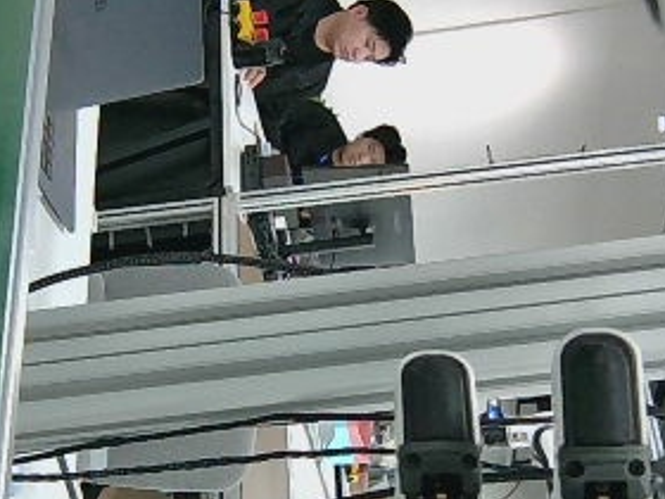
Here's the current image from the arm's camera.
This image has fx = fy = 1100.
1. What's the depth to the point at (119, 302)? Round it.
52 centimetres
2. Find out if the point at (141, 74) is farther than 90 centimetres from the camera
(Y/N)
Y
3. depth from camera for the point at (412, 445)
Round it.
25 centimetres
4. Out of the point at (188, 381) and the point at (609, 436), which is closer in?
the point at (609, 436)
5. Find out if the point at (378, 295) is farther than 25 centimetres from the camera
(Y/N)
Y
6. Distance between the point at (188, 381) and the point at (552, 326) please
Round it.
16 centimetres
7. What's the z-distance of the point at (552, 326) from the camera? Round it.
48 centimetres
